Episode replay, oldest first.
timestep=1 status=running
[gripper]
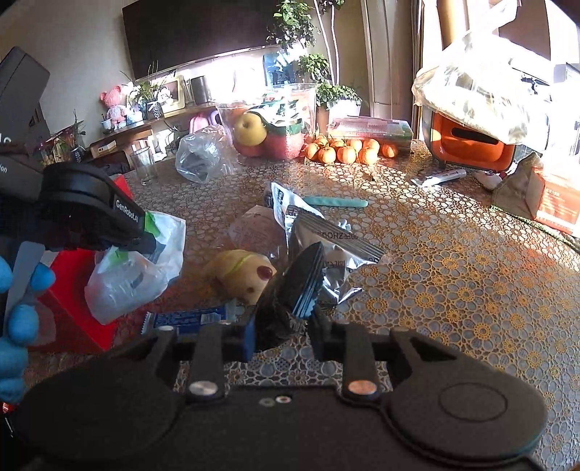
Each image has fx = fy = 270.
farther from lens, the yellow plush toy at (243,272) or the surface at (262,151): The surface at (262,151).
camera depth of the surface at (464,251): 269 millimetres.
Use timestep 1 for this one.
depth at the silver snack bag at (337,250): 230 millimetres.
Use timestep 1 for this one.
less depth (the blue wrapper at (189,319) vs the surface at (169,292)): The blue wrapper at (189,319).
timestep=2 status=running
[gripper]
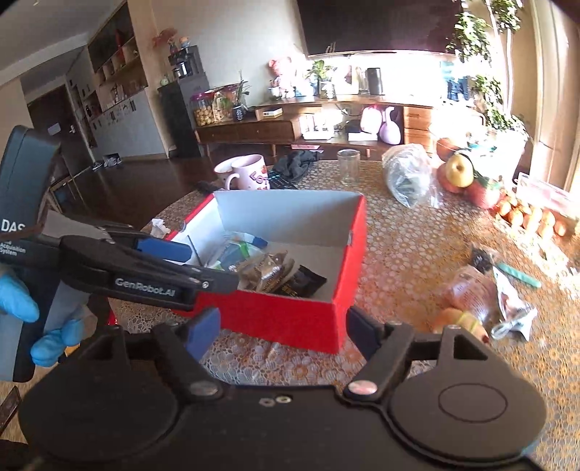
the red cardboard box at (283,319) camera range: 292 millimetres.
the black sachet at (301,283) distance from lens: 370 millimetres.
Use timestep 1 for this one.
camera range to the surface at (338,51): 1323 millimetres.
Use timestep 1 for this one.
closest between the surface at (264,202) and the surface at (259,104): The surface at (264,202).
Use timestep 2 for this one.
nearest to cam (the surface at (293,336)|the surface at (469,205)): The surface at (293,336).
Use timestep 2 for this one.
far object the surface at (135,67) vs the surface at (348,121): The surface at (135,67).
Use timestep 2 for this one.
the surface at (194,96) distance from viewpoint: 2240 millimetres.
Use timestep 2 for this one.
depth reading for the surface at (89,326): 163 millimetres.
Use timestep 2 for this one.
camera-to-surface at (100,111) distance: 3316 millimetres.
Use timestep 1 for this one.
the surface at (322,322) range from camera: 105 millimetres.
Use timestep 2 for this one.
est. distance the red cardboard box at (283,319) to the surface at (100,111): 4953 millimetres.
